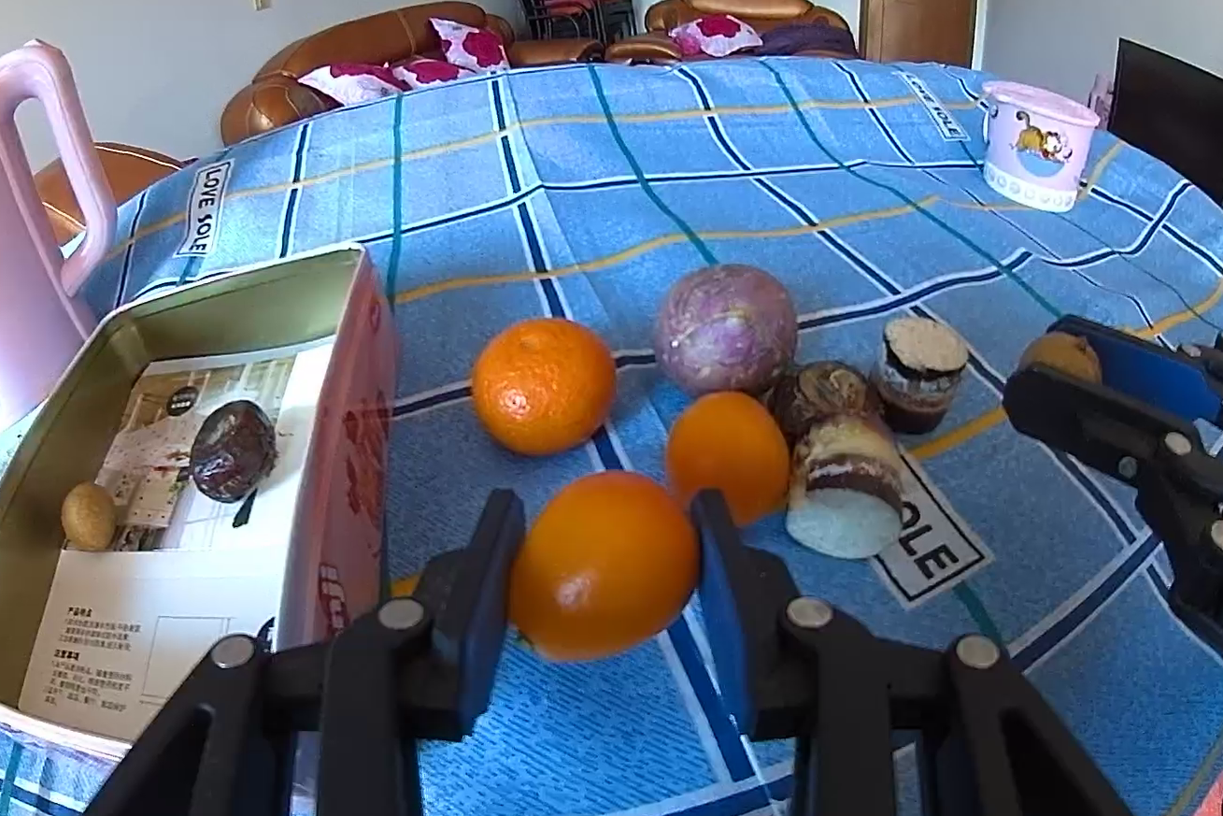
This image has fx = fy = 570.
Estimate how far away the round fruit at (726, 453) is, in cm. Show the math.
Physical span: about 3.4 cm
Opposite edges: (671, 432), (788, 478)
Span in pixels = sqrt((788 - 671)^2 + (478 - 432)^2) = 126 px
Depth = focal length * physical span / span in pixels = 570 * 3.4 / 126 = 15.4 cm
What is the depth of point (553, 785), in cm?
10.1
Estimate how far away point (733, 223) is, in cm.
30.4
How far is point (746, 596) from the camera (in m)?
0.084
